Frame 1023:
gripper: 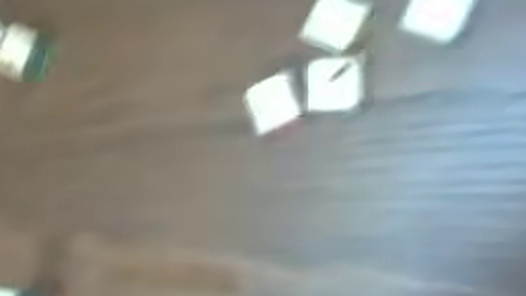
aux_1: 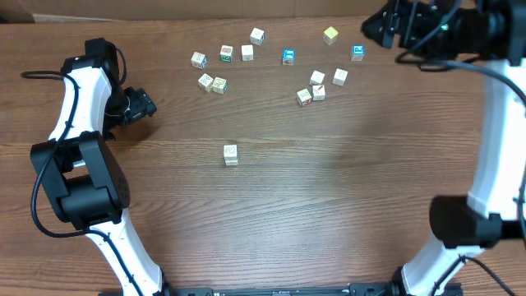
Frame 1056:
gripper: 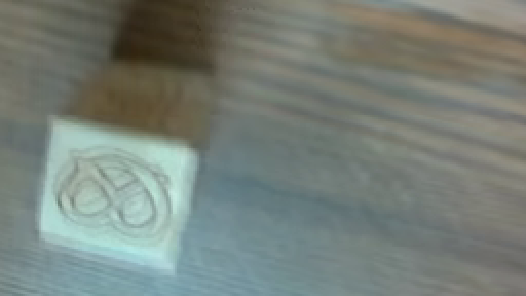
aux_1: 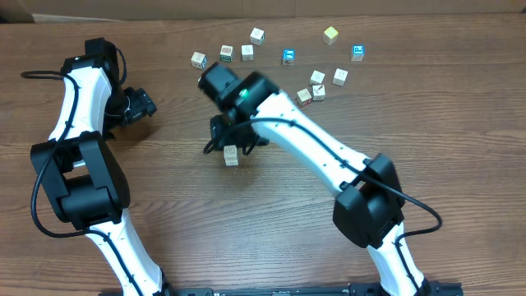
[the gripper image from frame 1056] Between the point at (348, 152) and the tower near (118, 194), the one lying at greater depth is the point at (348, 152).
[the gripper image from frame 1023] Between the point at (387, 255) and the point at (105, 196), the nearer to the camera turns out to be the point at (387, 255).
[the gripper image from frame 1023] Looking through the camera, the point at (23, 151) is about 55 centimetres away.
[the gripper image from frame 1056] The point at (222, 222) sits 20 centimetres from the camera.
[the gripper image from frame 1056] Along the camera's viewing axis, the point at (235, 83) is 19 centimetres out.
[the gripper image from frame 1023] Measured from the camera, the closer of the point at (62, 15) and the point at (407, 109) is the point at (407, 109).
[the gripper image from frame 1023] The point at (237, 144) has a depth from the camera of 49 centimetres.
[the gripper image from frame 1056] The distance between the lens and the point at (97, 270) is 21 centimetres.
